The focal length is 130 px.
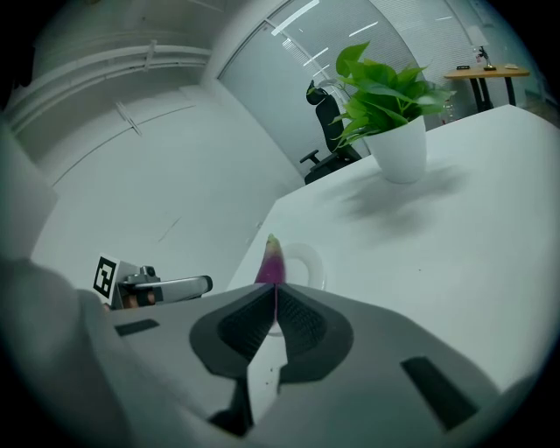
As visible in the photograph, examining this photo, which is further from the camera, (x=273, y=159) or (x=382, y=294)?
(x=273, y=159)

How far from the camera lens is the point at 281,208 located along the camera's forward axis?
0.451 meters

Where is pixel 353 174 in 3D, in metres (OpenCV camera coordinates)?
(0.183, -0.116, 0.294)

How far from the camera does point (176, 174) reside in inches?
40.80

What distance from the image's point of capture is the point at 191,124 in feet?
3.931

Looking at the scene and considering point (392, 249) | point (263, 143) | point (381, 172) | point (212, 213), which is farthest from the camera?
point (263, 143)

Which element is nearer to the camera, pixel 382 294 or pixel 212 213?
pixel 382 294

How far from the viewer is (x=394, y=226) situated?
5.67 inches

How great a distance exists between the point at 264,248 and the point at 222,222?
1060 mm

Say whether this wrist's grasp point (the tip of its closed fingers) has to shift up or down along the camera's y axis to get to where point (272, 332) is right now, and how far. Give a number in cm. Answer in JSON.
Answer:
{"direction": "down", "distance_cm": 10.3}

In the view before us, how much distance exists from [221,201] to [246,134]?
1.131 meters

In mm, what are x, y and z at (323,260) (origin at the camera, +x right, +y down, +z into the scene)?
(67, 59, 192)

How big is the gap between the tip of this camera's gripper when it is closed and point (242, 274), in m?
0.243

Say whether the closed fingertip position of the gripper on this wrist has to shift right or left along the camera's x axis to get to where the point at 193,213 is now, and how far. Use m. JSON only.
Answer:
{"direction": "left", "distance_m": 0.777}

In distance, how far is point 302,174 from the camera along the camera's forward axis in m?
2.179

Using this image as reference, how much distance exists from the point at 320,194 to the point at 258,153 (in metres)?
1.720

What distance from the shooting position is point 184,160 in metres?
1.105

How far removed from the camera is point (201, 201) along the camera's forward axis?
1161mm

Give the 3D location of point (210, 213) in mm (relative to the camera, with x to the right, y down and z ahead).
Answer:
(-666, -80, 1196)

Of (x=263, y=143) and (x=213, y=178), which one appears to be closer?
(x=213, y=178)

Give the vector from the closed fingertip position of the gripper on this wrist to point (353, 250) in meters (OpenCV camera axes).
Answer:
(0.109, -0.012, 0.061)

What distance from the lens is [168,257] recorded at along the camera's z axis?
0.870m

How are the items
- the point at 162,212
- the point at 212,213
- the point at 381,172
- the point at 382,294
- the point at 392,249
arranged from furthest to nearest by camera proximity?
the point at 212,213, the point at 162,212, the point at 381,172, the point at 392,249, the point at 382,294

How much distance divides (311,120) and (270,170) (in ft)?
2.946

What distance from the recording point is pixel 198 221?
43.39 inches

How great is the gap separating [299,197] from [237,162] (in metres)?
1.398

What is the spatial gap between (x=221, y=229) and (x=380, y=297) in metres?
1.314
